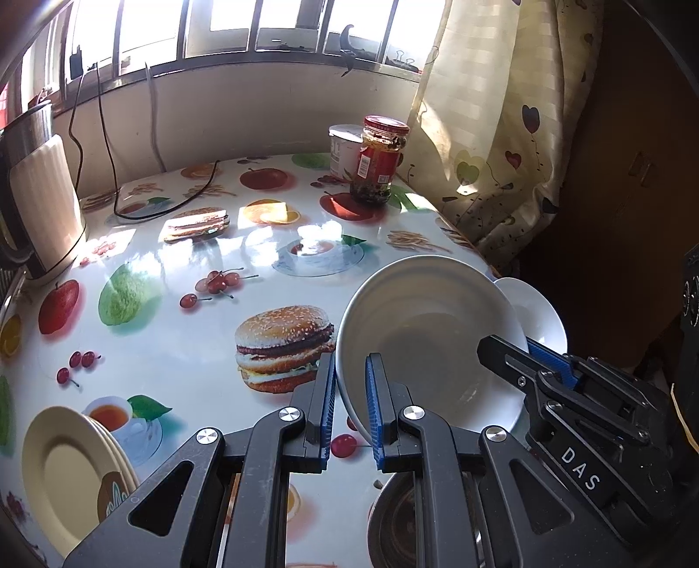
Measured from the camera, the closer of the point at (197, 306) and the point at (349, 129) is the point at (197, 306).
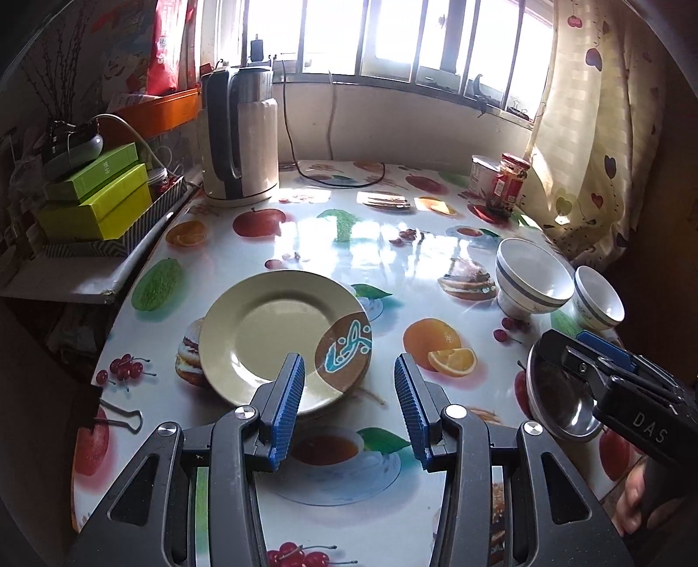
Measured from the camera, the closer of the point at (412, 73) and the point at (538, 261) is the point at (538, 261).
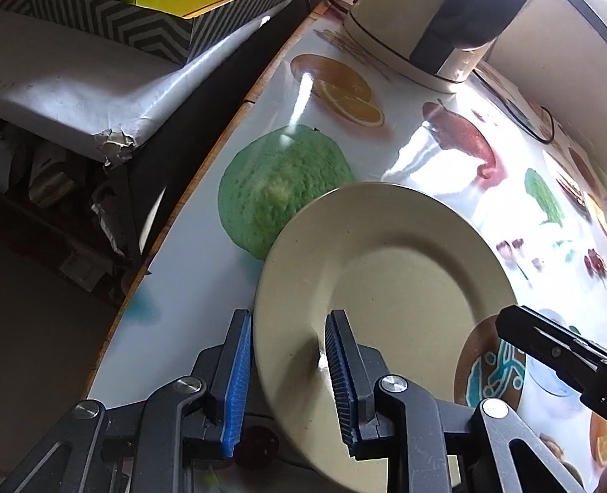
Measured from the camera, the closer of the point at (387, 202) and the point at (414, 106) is the point at (387, 202).
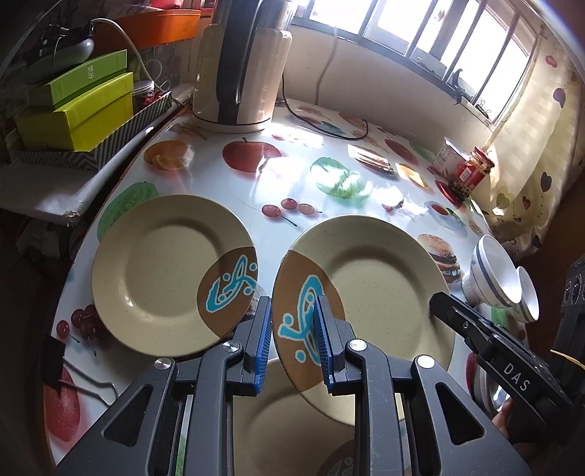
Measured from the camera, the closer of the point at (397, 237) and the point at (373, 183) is the point at (397, 237).
